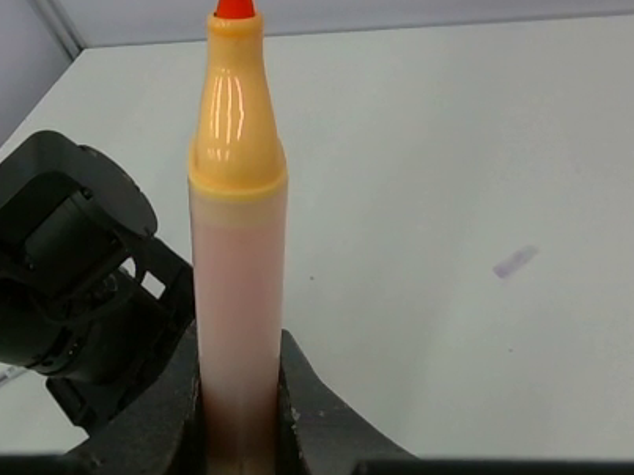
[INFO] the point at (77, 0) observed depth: 90.1 cm.
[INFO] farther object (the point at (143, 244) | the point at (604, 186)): The point at (604, 186).
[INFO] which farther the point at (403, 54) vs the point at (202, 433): The point at (403, 54).
